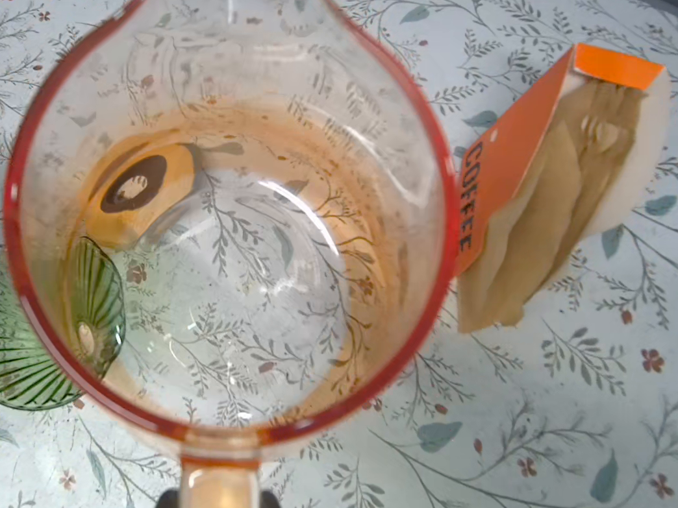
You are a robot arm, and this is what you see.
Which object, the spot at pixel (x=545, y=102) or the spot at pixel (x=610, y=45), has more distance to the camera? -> the spot at pixel (x=610, y=45)
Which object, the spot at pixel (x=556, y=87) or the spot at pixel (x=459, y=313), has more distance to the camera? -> the spot at pixel (x=459, y=313)
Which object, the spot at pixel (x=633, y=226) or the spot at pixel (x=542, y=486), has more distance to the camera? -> the spot at pixel (x=633, y=226)
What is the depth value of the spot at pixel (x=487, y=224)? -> roughly 33.2 cm
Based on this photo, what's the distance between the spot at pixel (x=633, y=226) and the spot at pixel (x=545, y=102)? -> roughly 17.0 cm
